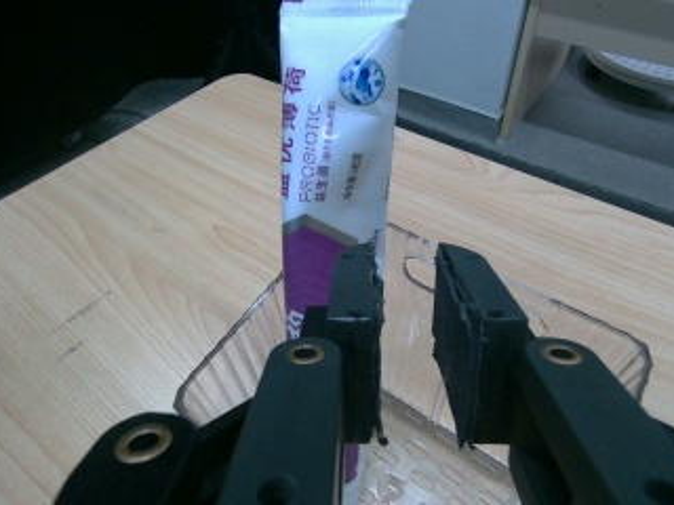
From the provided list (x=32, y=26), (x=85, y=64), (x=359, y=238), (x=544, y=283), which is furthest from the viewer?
(x=85, y=64)

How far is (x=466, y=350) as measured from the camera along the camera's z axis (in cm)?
7.7

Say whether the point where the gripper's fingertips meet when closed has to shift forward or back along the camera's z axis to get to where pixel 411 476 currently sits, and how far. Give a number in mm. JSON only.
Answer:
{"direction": "forward", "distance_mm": 102}

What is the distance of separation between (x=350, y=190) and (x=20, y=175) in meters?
1.554

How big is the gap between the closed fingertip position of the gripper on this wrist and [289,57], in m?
0.068

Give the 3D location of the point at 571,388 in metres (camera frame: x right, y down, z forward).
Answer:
(0.031, 0.018, 0.059)

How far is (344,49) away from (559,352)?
0.093 m

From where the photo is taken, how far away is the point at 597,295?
0.277m

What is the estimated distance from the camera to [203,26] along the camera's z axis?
1546 mm

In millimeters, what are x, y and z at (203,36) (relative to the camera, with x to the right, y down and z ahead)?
(-447, -726, 1563)

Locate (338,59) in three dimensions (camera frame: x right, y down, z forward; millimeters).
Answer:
(0, -52, 123)

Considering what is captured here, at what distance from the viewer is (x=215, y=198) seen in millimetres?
357

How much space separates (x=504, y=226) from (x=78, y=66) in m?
1.441

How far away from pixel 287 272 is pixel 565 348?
0.321 feet

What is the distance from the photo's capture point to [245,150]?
1.306 ft

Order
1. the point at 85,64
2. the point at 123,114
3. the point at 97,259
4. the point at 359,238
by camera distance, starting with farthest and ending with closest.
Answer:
the point at 123,114 > the point at 85,64 > the point at 97,259 > the point at 359,238

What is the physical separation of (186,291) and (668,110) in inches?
68.45

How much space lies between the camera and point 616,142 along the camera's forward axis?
134.8 centimetres

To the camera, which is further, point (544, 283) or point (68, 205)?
point (68, 205)

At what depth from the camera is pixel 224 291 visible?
29.6 cm

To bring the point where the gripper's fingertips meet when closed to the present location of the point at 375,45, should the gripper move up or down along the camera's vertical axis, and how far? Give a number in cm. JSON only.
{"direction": "up", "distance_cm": 6.1}

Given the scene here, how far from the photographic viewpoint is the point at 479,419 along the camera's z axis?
0.250 feet

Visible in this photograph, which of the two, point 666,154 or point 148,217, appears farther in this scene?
point 666,154

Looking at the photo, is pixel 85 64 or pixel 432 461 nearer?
pixel 432 461

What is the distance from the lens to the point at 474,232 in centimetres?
32.0

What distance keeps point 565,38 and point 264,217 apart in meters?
1.125

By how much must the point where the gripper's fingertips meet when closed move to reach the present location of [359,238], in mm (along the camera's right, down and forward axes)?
(-9, -11, 37)
